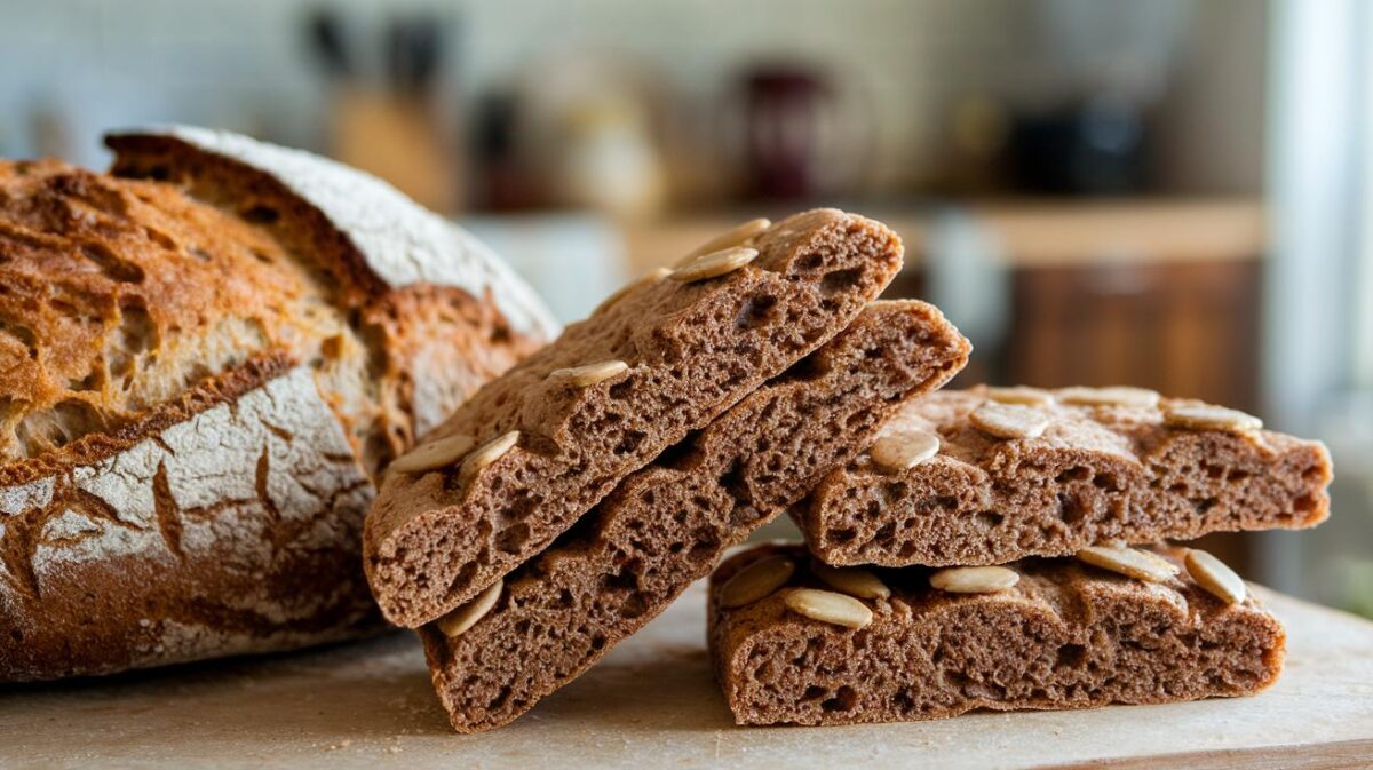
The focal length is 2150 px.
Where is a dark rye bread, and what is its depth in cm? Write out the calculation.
Position in the image: (989, 648)
Edge pixels: (713, 657), (1282, 640)
Size in pixels = √((1282 − 713)² + (657 − 640)²) = 569 px
True size ≈ 10.0 cm
Depth = focal length × true size / size in pixels = 2150 × 10.0 / 569 = 37.8 cm
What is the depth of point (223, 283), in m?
0.41
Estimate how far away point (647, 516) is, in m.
0.37
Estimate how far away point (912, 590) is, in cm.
38.4
